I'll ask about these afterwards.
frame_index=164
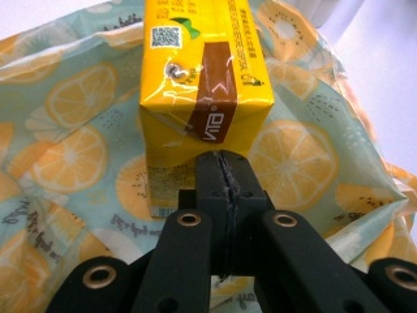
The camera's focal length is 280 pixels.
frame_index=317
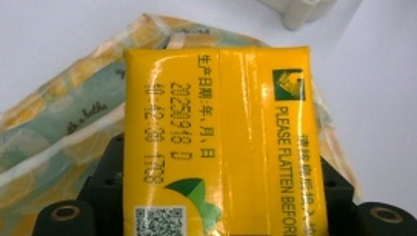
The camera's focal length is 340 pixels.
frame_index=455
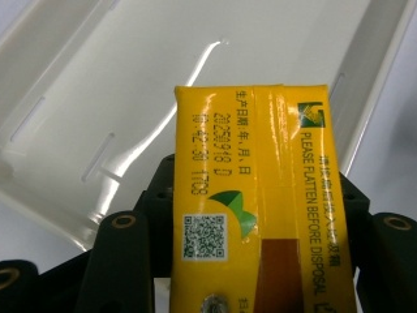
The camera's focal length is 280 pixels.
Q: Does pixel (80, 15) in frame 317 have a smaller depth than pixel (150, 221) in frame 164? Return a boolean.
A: False
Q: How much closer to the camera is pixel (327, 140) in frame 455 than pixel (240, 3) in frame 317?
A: 204 millimetres.
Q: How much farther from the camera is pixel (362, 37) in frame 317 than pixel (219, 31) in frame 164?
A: 191 millimetres.
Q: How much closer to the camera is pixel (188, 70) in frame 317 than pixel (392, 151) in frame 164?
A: 142 millimetres.
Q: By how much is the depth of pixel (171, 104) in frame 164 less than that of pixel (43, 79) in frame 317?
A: 162 millimetres.
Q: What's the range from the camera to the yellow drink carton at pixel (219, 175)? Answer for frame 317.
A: 72 millimetres.
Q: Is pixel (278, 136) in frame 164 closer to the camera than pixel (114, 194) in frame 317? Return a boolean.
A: False
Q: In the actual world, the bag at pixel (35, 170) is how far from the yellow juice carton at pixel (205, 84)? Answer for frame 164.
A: 140 millimetres.
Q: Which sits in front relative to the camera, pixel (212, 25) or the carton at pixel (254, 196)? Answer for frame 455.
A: The carton at pixel (254, 196).
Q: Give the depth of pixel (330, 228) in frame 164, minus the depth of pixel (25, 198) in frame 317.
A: -29 millimetres.
